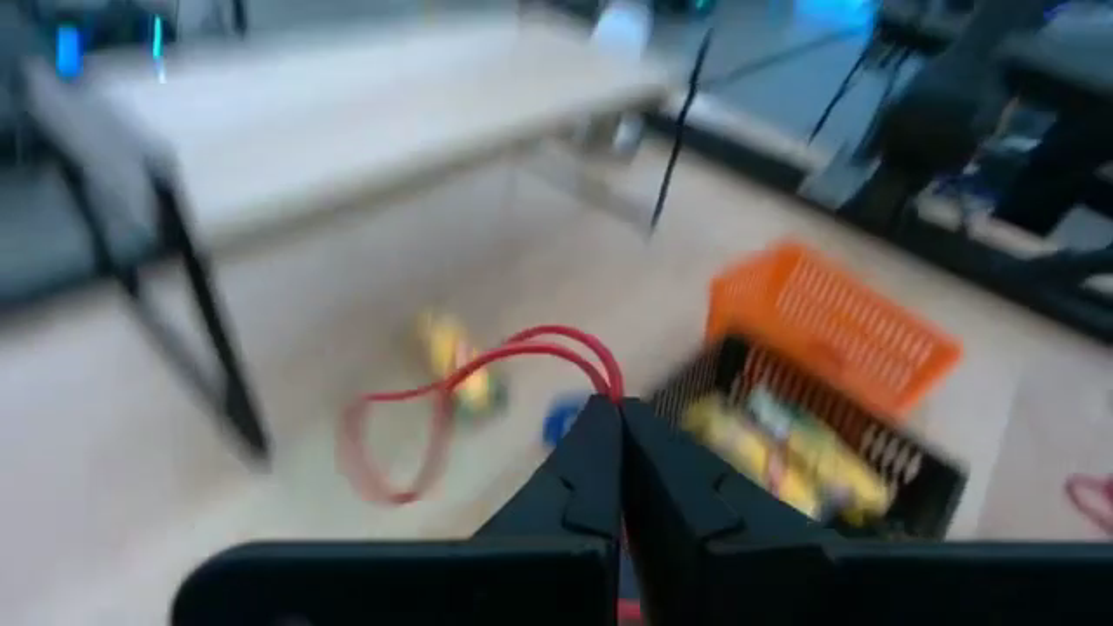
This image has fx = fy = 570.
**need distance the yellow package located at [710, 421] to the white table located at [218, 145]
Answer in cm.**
Straight line: 31.6 cm.

